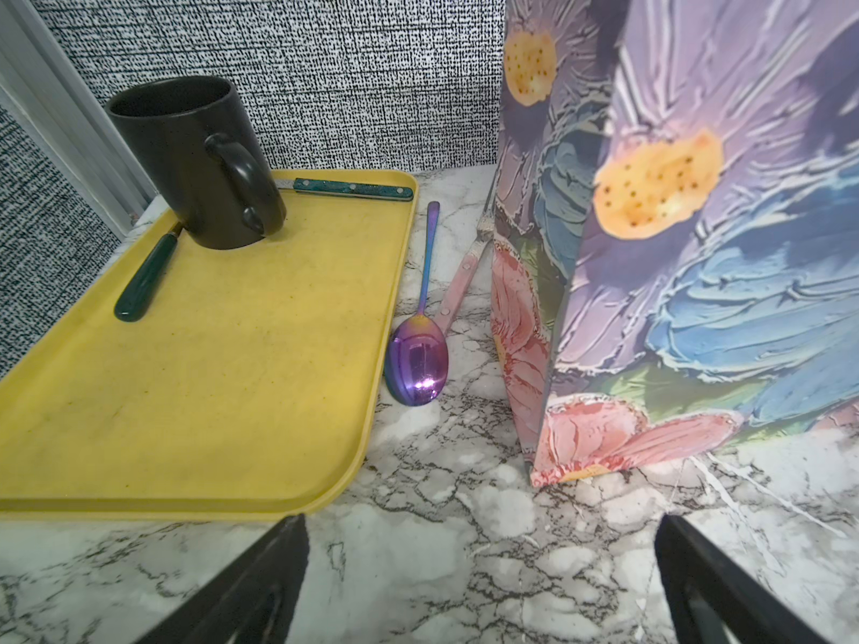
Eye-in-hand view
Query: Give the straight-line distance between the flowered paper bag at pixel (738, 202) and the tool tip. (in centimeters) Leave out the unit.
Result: 10
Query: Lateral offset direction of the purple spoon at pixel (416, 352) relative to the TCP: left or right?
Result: left
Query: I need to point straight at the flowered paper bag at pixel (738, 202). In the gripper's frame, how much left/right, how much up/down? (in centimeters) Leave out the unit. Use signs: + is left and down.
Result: [-6, -8]
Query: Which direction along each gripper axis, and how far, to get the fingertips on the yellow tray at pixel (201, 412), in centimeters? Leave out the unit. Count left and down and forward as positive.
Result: [16, 5, 10]
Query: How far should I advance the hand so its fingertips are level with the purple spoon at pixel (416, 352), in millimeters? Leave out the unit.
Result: 125
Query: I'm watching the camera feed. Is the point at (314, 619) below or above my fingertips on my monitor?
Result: below
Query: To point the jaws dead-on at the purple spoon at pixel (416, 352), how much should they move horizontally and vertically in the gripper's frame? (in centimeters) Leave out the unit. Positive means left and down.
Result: [4, 2]
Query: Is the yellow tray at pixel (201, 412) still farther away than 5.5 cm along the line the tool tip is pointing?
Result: yep
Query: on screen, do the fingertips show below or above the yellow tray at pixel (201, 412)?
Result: below
